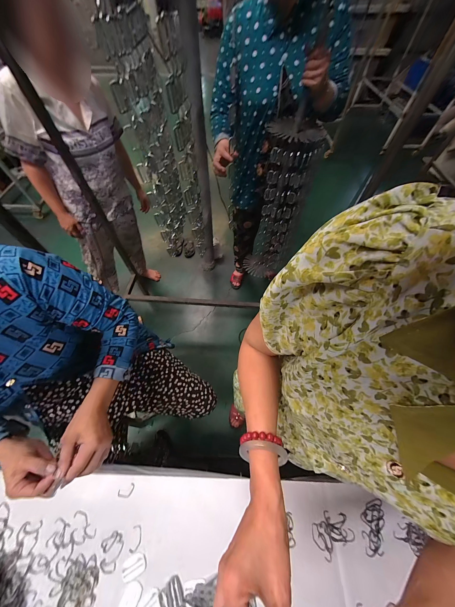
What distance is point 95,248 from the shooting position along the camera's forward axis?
3.948 ft

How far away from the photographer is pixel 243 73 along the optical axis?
736 mm

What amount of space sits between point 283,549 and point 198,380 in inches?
21.10

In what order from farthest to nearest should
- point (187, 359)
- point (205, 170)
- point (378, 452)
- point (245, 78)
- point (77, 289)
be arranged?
point (187, 359), point (205, 170), point (245, 78), point (77, 289), point (378, 452)

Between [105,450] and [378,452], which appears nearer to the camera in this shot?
[378,452]

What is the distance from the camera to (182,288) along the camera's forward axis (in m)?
1.689

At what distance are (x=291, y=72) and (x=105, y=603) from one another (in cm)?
147.3

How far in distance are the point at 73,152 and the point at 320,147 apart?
97.3cm

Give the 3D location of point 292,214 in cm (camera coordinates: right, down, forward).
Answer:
(29.5, -40.3, 95.0)

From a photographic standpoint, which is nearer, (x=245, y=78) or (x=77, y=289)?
(x=77, y=289)

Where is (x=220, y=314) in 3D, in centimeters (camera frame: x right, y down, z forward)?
(-5.6, 8.4, 163.0)

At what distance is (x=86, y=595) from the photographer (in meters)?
0.403

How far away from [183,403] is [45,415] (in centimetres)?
35.2

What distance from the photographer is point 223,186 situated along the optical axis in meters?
1.147

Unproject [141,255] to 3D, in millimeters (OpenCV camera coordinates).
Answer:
(-668, -372, 1638)

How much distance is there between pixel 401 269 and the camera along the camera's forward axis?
134mm

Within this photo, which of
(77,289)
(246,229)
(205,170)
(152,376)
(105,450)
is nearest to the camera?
(105,450)

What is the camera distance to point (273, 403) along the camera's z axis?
30.3cm

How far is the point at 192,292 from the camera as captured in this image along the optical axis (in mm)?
1702

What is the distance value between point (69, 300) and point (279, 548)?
1.590 feet

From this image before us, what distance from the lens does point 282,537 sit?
0.216 metres

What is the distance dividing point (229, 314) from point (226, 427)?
0.755 m

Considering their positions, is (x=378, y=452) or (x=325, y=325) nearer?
(x=325, y=325)
